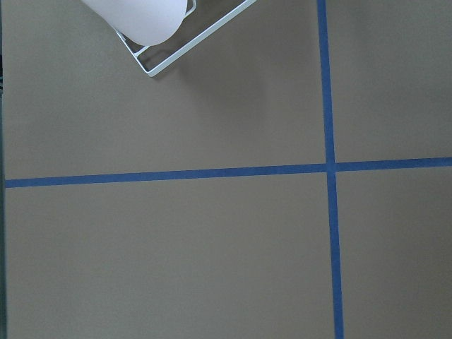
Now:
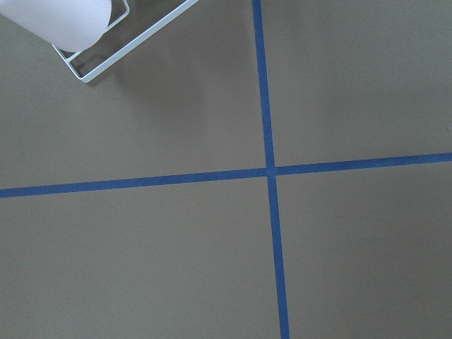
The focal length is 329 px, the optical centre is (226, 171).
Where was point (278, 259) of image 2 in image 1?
[335, 256]
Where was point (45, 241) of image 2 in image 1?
[108, 227]
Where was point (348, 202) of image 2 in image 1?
[410, 201]
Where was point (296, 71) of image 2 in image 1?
[360, 67]
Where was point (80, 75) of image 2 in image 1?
[147, 69]
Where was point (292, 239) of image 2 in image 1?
[350, 236]
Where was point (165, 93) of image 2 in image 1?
[227, 87]
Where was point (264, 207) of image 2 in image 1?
[322, 203]
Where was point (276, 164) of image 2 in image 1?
[336, 160]
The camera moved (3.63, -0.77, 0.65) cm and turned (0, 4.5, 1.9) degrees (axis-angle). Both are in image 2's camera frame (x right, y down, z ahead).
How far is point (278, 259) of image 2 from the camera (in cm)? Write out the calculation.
Same point in image 1: (335, 256)
Lens distortion: small
Without the rotation = (335, 256) rotated by (0, -4.5, -1.9) degrees = (310, 251)
Shift in x = 310 - 278 = 32 px
Pixels from centre = 310 - 226 = 84 px
Depth = (focal length * move right - pixels from centre * move ahead) / shift = (329 * 3.63 - 84 * 0.65) / 32 = (1194.27 - 54.6) / 32 = 1139.67 / 32 = 35.6 cm
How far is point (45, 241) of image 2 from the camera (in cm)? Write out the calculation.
Same point in image 1: (108, 227)
Lens distortion: small
Without the rotation = (108, 227) rotated by (0, -4.5, -1.9) degrees = (80, 233)
Shift in x = 80 - 45 = 35 px
Pixels from centre = 80 - 226 = -146 px
Depth = (focal length * move right - pixels from centre * move ahead) / shift = (329 * 3.63 - (-146) * 0.65) / 35 = (1194.27 - (-94.9)) / 35 = 1289.17 / 35 = 36.8 cm
